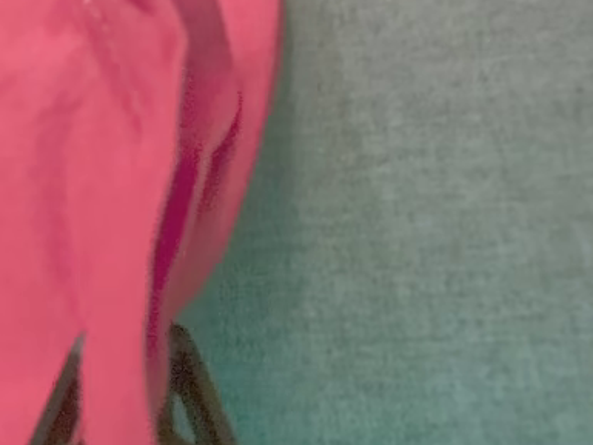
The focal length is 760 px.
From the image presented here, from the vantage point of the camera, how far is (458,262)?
0.136 metres

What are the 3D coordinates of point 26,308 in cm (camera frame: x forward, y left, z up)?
(12.5, 4.6, -1.5)

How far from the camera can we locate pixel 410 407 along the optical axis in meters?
0.126

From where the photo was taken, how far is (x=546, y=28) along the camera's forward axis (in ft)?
0.506

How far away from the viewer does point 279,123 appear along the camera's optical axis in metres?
0.149

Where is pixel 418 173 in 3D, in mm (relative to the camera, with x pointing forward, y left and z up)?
(143, -21, 8)

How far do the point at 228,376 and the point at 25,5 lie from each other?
94 millimetres

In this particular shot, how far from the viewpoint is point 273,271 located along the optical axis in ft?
0.446

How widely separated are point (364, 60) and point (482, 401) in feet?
0.219

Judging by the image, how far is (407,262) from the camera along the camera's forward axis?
13.6 cm

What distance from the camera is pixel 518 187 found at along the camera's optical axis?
14.1 cm

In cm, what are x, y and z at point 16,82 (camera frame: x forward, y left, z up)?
(14.6, 5.5, 2.8)

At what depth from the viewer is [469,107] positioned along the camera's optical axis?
14.8 cm

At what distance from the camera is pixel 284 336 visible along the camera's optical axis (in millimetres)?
131

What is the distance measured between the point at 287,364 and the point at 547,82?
6.9 cm

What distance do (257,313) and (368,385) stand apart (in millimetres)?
22
